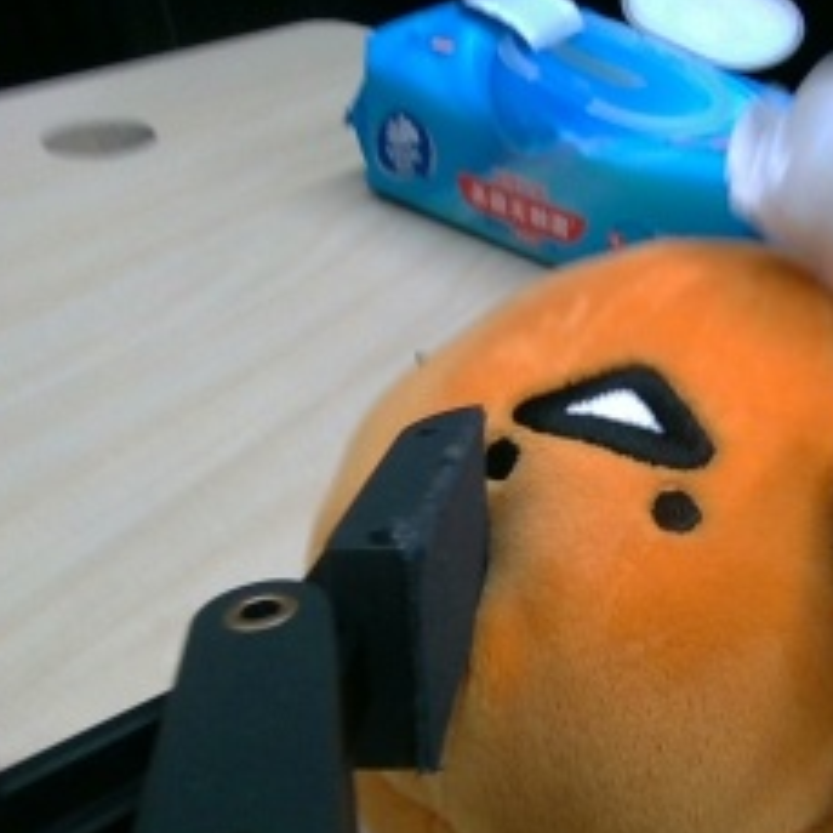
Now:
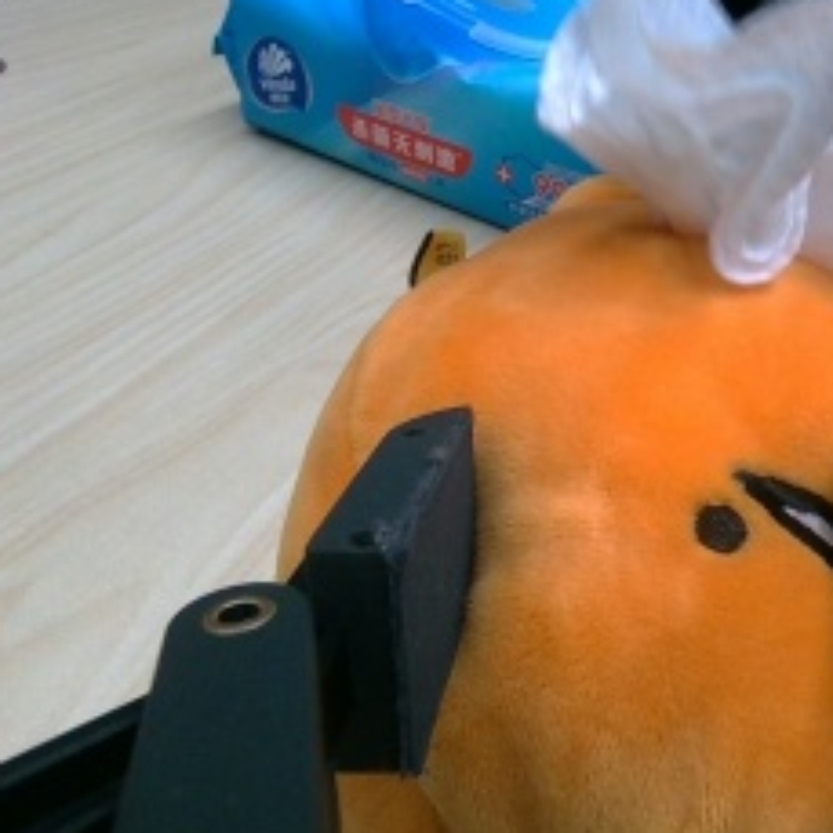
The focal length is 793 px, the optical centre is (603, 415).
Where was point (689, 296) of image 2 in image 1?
out of view
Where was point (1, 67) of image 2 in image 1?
[151, 135]
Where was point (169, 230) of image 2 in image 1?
[301, 287]
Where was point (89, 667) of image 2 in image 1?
hidden
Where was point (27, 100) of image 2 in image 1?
[174, 165]
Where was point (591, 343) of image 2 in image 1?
[752, 420]
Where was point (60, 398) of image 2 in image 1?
[207, 442]
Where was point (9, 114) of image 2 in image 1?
[159, 177]
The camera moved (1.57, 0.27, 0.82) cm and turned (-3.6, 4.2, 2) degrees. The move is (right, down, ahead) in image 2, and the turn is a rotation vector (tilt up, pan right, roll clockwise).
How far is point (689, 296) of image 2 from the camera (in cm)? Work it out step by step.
Same point in image 1: out of view, so can't triangulate
Estimated depth ≈ 10.5 cm
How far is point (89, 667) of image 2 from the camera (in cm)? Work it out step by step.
Same point in image 1: hidden, so can't triangulate
Estimated depth ≈ 16.0 cm
